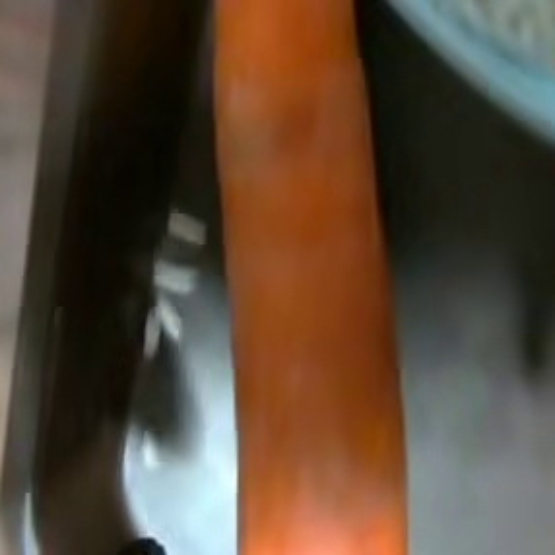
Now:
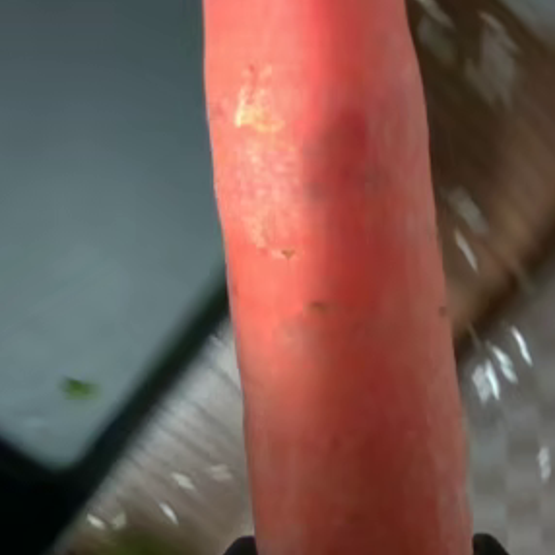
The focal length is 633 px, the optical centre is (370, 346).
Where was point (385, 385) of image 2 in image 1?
moved
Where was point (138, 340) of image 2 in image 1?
out of view
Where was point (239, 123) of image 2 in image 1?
moved
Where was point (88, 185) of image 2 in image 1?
out of view
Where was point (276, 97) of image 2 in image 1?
moved
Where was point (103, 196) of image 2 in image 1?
out of view
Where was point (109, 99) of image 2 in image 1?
out of view
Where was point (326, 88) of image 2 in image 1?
moved
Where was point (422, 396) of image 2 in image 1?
moved
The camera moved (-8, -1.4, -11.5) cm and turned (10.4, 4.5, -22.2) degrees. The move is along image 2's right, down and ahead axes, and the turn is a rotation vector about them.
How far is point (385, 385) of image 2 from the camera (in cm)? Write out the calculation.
In image 1: it moved, so can't triangulate
Depth by eye ≈ 7.5 cm
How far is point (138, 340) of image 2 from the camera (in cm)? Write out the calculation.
In image 1: out of view, so can't triangulate
Depth by eye ≈ 19.9 cm
